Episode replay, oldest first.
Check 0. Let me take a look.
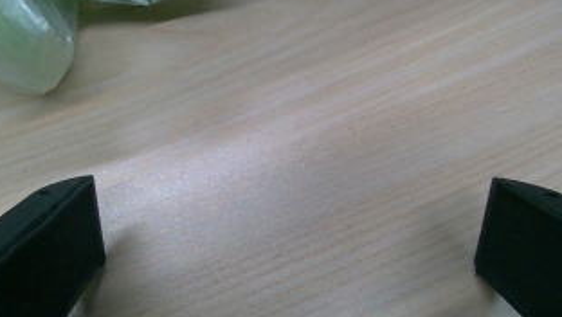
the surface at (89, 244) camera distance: 7.6 cm
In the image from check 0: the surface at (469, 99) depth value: 12.4 cm
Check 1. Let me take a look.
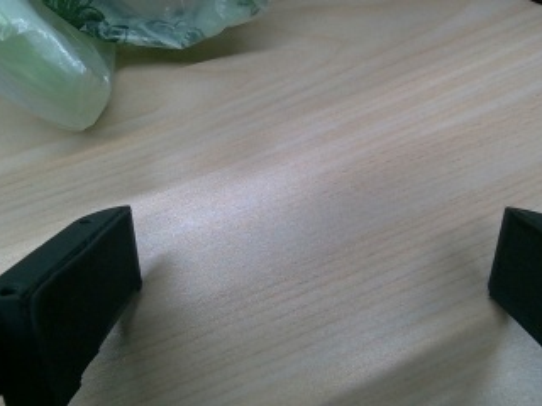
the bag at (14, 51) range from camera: 10.1 cm
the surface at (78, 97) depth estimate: 10.9 cm
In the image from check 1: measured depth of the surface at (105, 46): 13.3 cm
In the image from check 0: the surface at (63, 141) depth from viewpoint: 10.9 cm
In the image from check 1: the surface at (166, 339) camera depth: 9.5 cm
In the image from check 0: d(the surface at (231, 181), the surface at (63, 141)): 5.1 cm
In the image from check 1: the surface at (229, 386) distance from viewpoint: 9.0 cm
